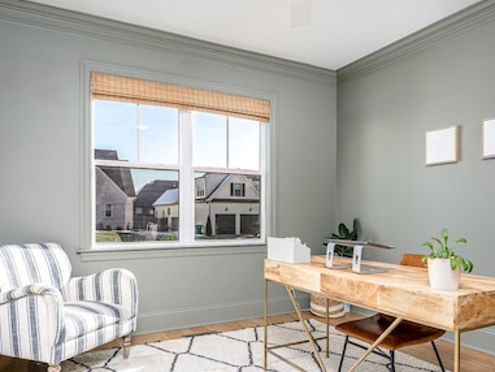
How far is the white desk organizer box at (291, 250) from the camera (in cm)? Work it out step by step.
Endpoints: (267, 250), (311, 250)
Actual size ≈ 28.3 cm
Size in pixels = 311 - 267 = 44 px
Focal length ≈ 420 px
Depth = focal length * actual size / size in pixels = 420 * 28.3 / 44 = 270.1 cm
